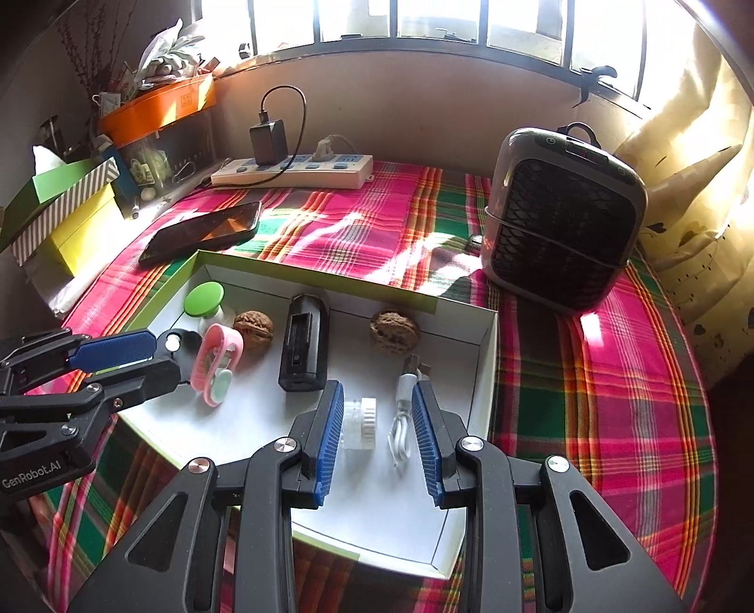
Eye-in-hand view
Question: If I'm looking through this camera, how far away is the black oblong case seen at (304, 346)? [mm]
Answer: 167 mm

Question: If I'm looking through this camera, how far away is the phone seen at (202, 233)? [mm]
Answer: 280 mm

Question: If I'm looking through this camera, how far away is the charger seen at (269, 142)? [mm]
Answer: 344 mm

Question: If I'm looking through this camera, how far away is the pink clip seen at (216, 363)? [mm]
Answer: 155 mm

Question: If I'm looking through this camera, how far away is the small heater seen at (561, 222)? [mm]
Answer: 158 mm

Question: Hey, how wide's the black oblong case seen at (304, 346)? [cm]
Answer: 2.8 cm

